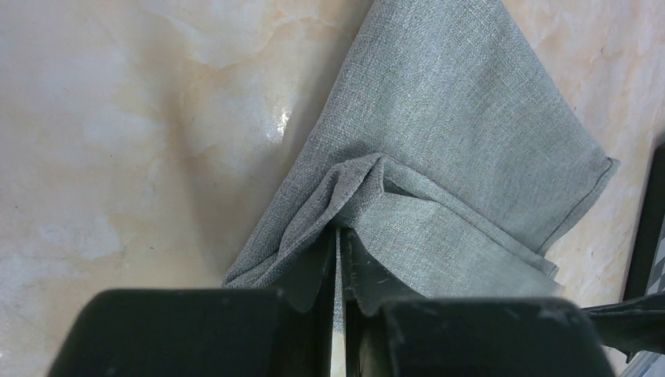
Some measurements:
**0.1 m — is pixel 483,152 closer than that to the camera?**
no

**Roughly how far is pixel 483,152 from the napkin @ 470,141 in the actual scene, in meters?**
0.016

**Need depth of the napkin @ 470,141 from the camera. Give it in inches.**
7.8

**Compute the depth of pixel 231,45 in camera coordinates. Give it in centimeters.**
11.4

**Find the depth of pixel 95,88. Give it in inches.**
3.8

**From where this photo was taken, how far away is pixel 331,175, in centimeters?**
14.2

